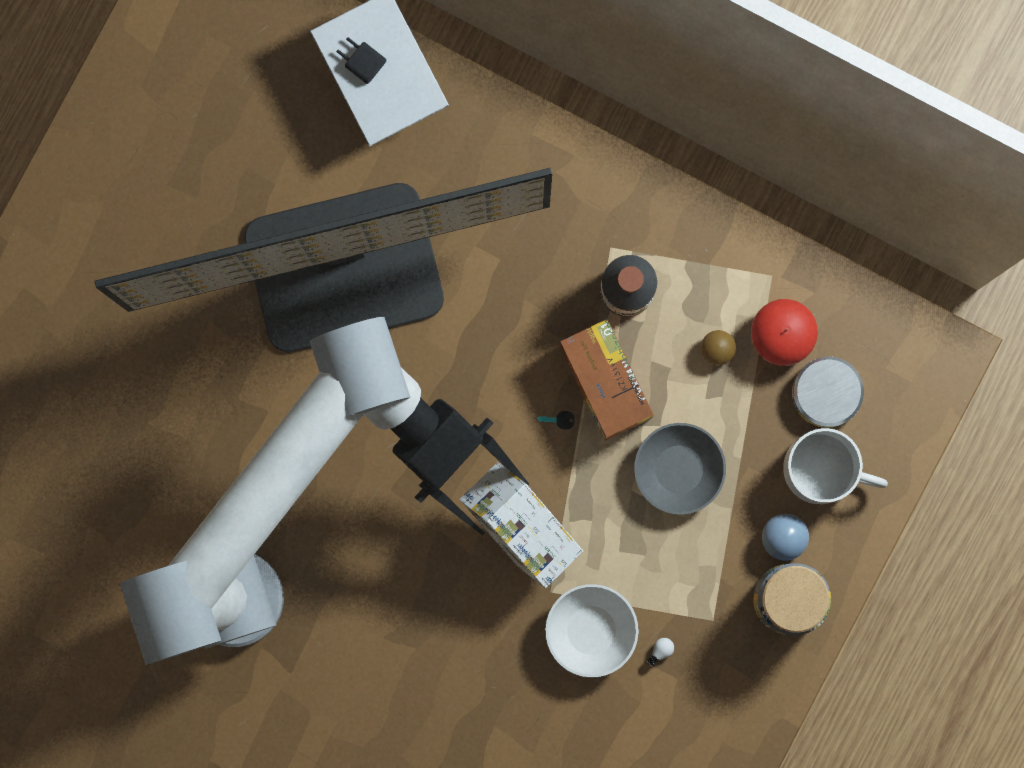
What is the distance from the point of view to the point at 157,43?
4.293 metres

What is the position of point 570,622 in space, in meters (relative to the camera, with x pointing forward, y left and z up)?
(4.242, -0.071, -0.289)

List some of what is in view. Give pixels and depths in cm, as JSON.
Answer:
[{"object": "bowl", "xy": [592, 630], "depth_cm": 424.2}, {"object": "box", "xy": [606, 379], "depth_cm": 419.0}]

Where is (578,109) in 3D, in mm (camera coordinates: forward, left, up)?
(5177, -98, 406)

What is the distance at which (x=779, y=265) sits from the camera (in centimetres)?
427.4

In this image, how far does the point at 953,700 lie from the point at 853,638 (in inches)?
6.75

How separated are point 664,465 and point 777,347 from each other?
0.203 metres

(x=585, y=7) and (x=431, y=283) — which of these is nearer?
(x=431, y=283)

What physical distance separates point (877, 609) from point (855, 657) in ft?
0.254

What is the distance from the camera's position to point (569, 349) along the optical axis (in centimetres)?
419.3

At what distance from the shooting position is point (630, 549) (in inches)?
167.40

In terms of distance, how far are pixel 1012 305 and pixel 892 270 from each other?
18.4cm

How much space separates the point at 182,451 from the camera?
426.1 centimetres

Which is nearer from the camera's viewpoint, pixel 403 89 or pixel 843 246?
pixel 403 89

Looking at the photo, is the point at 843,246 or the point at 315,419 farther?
the point at 843,246

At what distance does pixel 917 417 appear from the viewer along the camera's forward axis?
4.262 metres

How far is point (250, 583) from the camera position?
4.105 meters

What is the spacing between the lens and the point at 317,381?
397.0 centimetres
